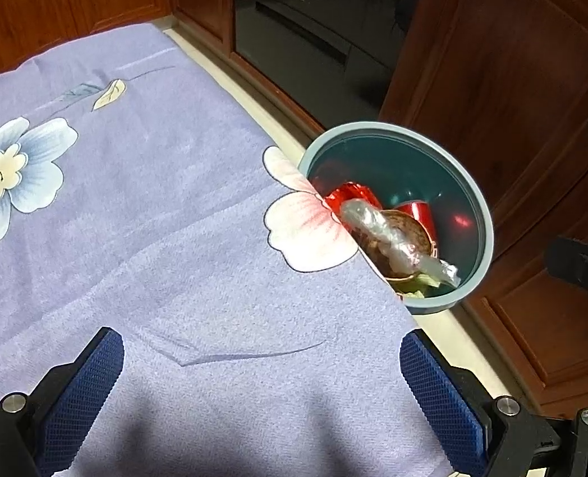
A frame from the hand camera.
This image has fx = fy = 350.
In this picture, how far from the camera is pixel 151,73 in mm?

325 mm

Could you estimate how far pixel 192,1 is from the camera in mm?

1014 mm

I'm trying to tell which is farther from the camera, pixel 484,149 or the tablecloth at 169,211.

Pixel 484,149

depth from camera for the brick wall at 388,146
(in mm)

I can't find the brick wall in this picture.

